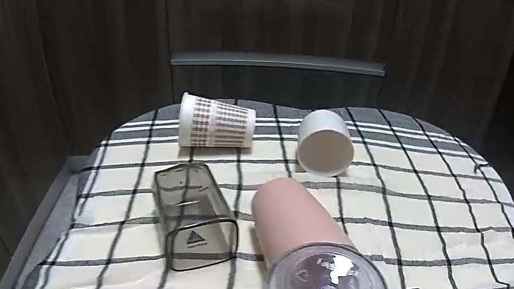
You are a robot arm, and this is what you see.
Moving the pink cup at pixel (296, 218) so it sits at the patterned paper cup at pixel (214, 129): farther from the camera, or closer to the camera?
farther
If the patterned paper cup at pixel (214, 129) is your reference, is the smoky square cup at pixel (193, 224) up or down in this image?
down
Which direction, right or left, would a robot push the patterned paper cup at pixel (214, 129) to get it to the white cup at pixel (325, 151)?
right
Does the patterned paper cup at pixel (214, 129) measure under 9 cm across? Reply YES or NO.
YES
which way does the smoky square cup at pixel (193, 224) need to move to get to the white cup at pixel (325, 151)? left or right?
right
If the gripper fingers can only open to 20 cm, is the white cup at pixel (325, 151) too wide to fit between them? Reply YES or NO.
NO
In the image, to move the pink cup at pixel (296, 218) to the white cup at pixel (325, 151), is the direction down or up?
up
